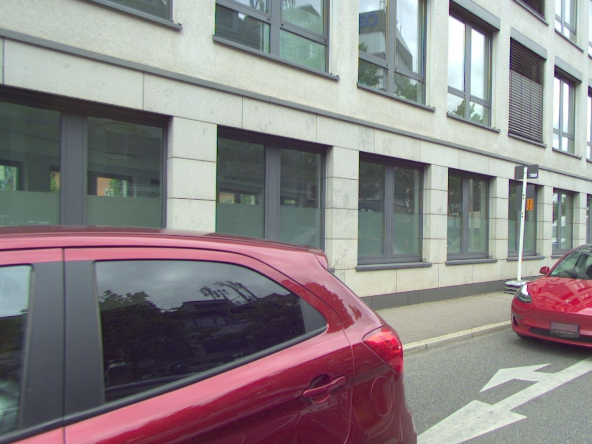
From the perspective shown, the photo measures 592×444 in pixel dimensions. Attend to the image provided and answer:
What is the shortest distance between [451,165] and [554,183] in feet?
16.5

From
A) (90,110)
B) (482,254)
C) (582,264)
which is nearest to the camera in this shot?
(90,110)

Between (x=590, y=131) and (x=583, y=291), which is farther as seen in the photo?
(x=590, y=131)

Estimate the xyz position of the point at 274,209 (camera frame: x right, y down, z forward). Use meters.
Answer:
(-0.32, -0.19, 6.80)

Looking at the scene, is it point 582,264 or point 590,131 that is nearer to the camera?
point 582,264

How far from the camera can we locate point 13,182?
492 centimetres

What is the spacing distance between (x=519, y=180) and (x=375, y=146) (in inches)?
229

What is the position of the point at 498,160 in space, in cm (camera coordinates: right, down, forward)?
(500, -147, 1045)

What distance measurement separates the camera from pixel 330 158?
7383 mm

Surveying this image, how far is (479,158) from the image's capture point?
995 cm

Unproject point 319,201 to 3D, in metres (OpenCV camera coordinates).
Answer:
(0.41, -0.35, 7.46)

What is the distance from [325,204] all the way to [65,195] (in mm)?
3784

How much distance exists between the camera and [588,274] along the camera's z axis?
237 inches

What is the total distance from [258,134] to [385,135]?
2.65m

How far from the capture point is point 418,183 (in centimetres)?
919

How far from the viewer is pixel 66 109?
17.0 ft

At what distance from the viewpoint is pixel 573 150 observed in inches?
521

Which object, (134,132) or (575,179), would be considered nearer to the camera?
(134,132)

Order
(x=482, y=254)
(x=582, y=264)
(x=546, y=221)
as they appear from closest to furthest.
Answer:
(x=582, y=264), (x=482, y=254), (x=546, y=221)

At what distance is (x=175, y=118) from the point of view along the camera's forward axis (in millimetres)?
5712

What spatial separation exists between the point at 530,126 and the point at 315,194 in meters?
7.68

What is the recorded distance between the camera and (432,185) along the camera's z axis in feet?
29.1

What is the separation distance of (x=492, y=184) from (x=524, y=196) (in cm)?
80
